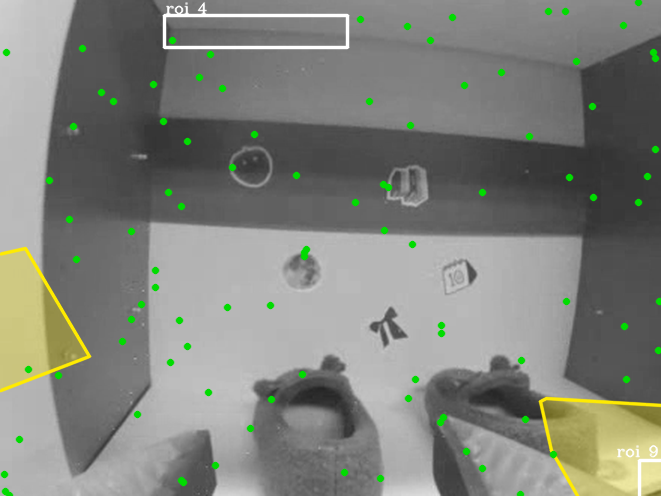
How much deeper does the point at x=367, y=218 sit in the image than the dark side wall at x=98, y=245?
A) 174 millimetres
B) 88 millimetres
A)
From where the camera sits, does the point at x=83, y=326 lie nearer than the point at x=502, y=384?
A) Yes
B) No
A)
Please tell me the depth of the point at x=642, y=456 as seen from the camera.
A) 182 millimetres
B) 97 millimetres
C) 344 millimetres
C)
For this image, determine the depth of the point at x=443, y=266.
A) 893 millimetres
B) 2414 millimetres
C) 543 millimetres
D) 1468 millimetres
C)
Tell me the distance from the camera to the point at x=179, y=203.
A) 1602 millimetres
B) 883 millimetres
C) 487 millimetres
C)
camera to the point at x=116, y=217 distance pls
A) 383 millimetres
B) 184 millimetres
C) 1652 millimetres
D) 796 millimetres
A)
